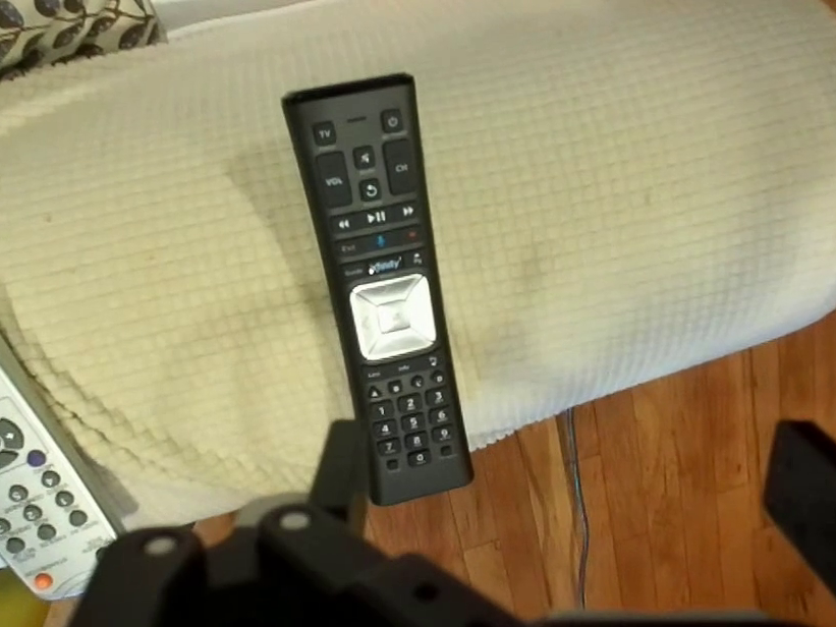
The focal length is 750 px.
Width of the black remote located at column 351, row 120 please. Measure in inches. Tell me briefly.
About 1.8 inches across.
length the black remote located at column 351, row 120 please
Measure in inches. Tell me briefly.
Approximately 7.0 inches.
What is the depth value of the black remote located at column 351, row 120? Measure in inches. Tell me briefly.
Around 11.2 inches.
